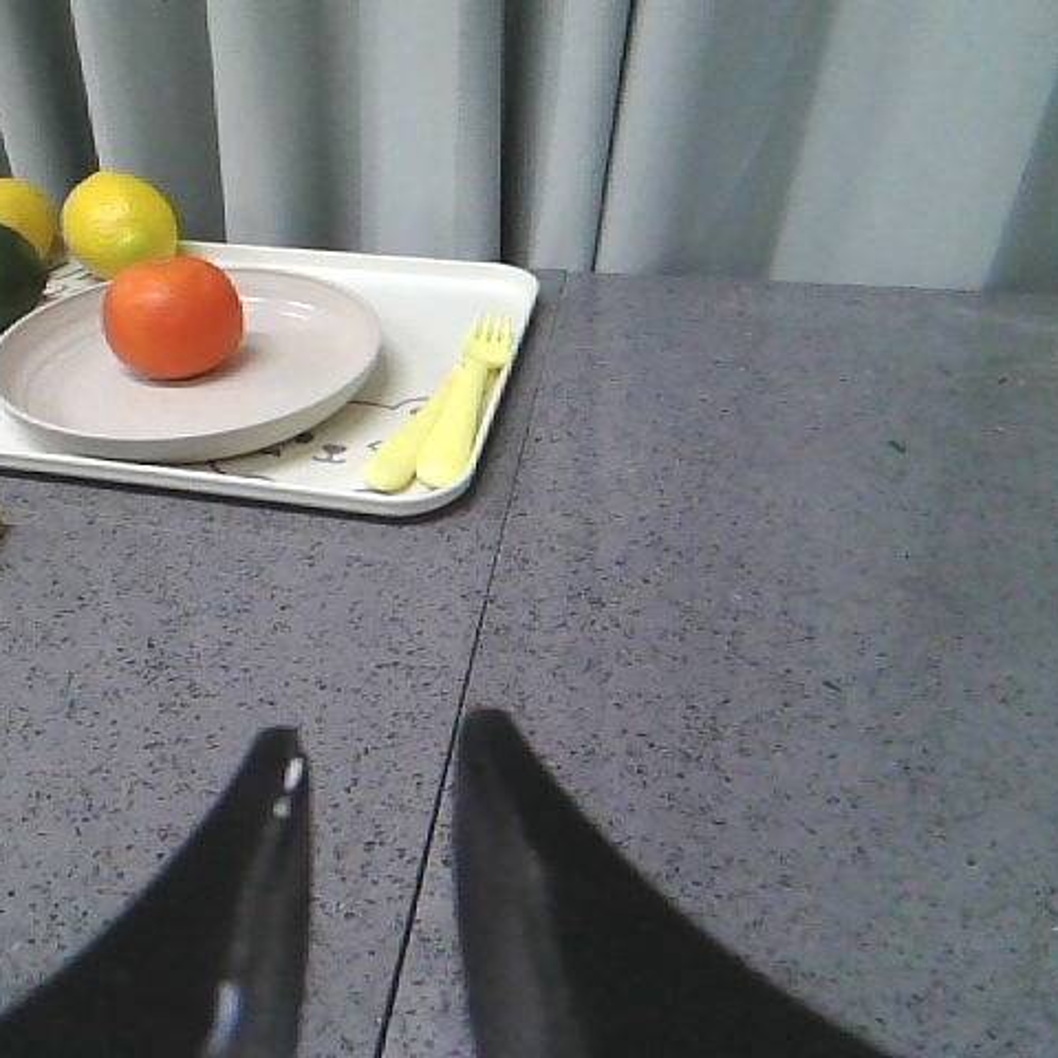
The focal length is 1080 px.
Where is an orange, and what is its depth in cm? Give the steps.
Pixel: (173, 309)
Endpoints: (104, 332), (240, 305)
Size in the image = √((240 − 104)² + (332 − 305)²) = 139 px
Physical size ≈ 7.0 cm
Distance from the camera = focal length × physical size ÷ size in the image = 1080 × 7.0 ÷ 139 = 54.4 cm
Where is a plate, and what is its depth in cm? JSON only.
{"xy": [309, 347], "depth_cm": 59.0}
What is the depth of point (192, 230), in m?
0.781
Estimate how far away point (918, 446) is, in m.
0.497
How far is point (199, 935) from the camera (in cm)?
7.5
